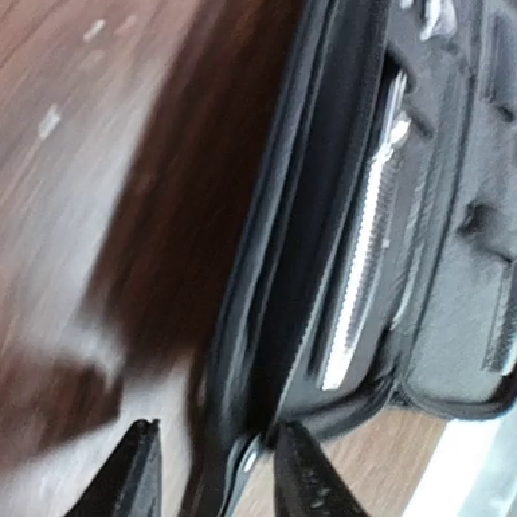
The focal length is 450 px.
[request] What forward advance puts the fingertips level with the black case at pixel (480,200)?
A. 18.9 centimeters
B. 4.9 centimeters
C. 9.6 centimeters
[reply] C
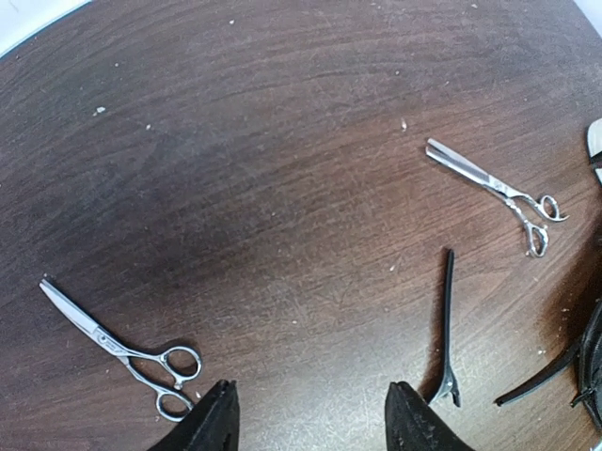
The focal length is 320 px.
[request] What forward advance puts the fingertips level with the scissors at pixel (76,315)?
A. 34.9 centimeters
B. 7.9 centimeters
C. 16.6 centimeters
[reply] B
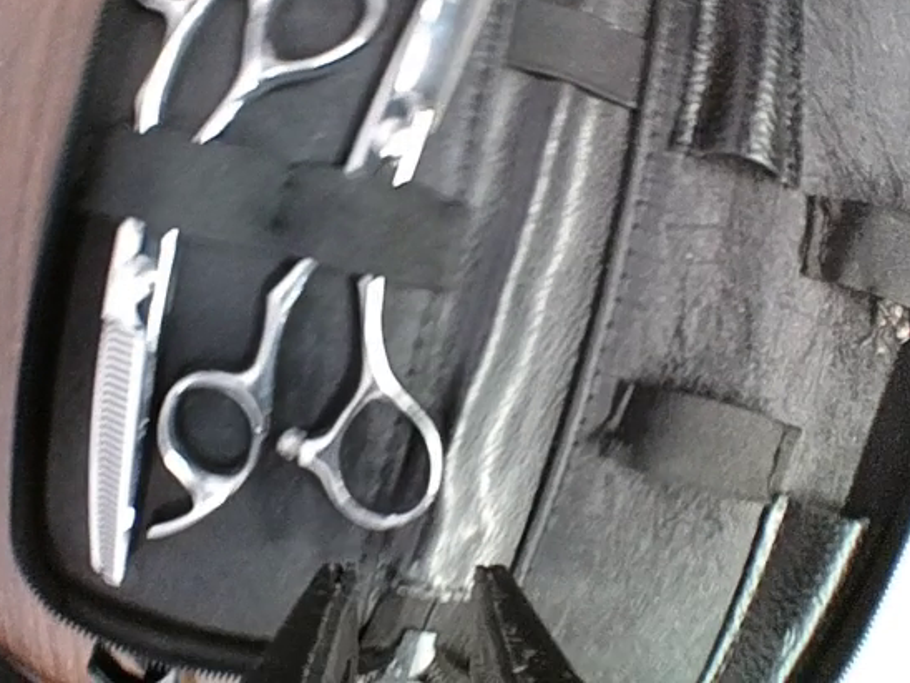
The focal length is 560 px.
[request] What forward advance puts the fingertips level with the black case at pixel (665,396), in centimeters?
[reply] 2.2 centimeters
